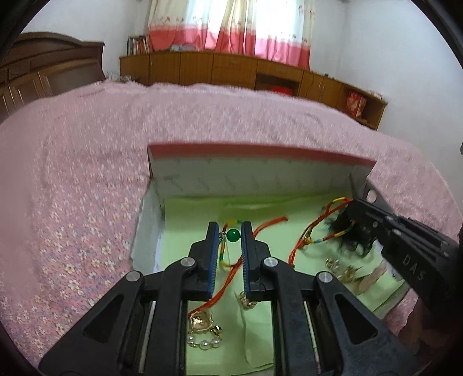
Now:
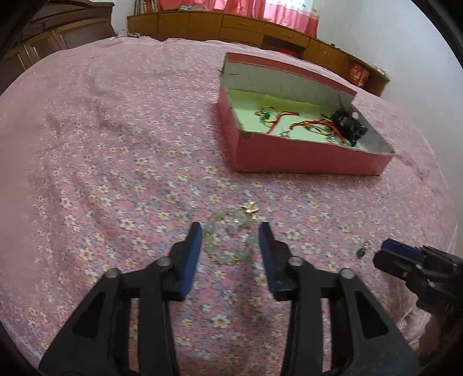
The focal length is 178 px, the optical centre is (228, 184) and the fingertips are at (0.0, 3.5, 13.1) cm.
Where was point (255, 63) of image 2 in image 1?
[205, 153]
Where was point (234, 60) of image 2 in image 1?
[168, 154]
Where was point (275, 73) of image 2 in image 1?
[244, 164]
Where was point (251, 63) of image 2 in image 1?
[199, 155]
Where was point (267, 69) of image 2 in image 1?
[228, 160]
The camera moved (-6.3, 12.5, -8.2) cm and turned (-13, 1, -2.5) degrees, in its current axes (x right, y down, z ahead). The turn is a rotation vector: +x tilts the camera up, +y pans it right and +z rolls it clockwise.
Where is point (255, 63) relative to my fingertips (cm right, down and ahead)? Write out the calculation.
Match in image 1: (205, 153)
Lens distortion: too large to triangulate
Estimated depth ≈ 22.4 cm
Right of the camera ≈ 4.1 cm
Down from the camera ≈ -18.5 cm
Offset = (right, down, depth) - fingertips = (4.1, -18.5, 22.4) - (0.0, 3.5, 13.1) = (4.1, -22.0, 9.3) cm
Between the fingers? no
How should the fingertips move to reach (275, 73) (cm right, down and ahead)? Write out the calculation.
Match in image 1: (244, 164)
Lens distortion: too large to triangulate
Estimated depth ≈ 24.1 cm
Right of the camera ≈ 7.5 cm
Down from the camera ≈ -17.9 cm
Offset = (right, down, depth) - fingertips = (7.5, -17.9, 24.1) - (0.0, 3.5, 13.1) = (7.5, -21.4, 11.0) cm
Between the fingers? no
